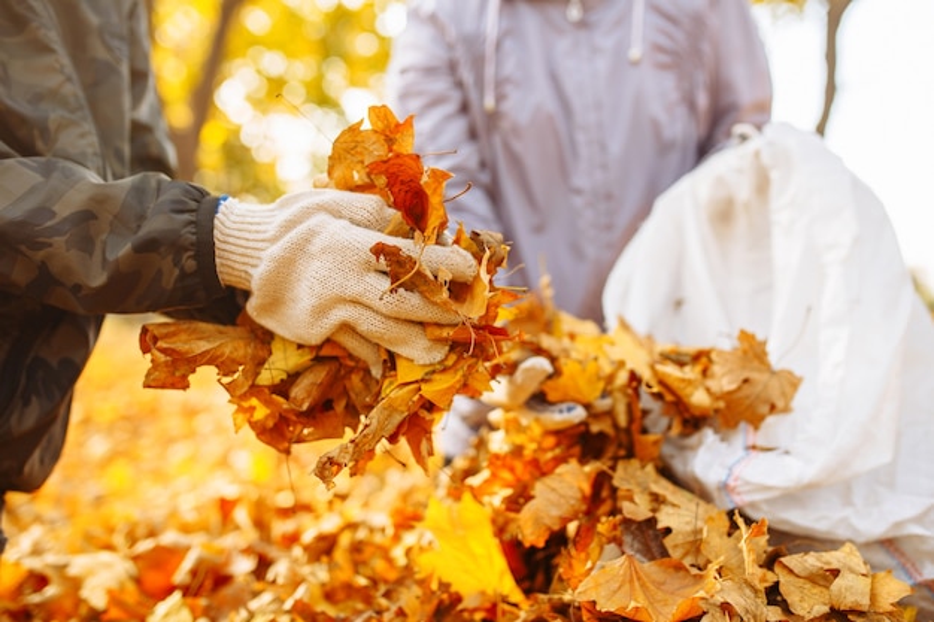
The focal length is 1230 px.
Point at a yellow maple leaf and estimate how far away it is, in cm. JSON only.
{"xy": [467, 551], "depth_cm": 104.5}
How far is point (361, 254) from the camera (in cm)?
86.9
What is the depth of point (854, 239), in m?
1.061
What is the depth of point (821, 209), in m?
1.092
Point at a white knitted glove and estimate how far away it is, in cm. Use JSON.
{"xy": [330, 273], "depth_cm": 87.1}
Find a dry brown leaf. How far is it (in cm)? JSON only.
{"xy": [749, 384], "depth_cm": 103.2}
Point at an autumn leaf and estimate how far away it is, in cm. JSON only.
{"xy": [203, 351], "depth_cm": 91.5}
